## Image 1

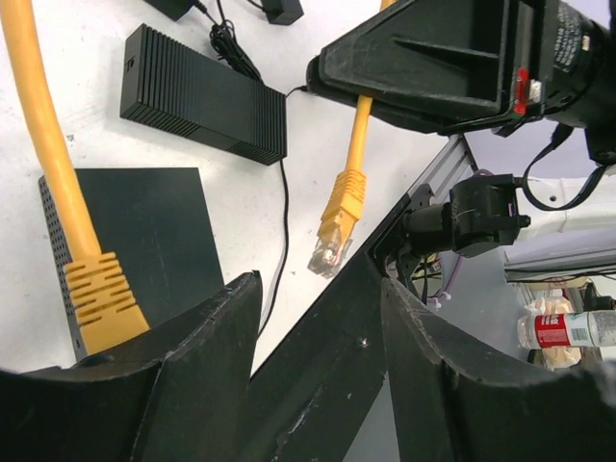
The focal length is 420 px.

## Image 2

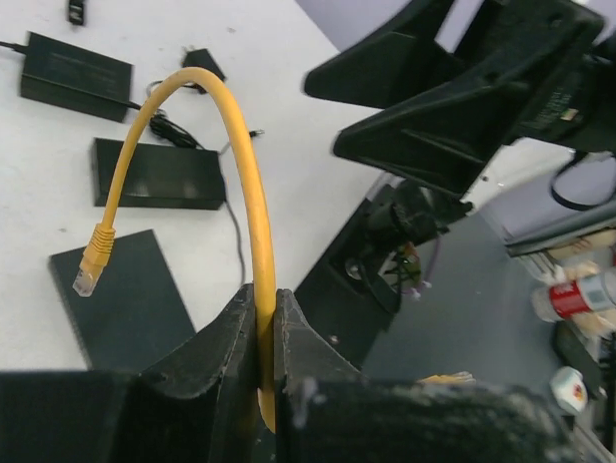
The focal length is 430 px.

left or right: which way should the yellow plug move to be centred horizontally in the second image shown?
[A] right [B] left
[A]
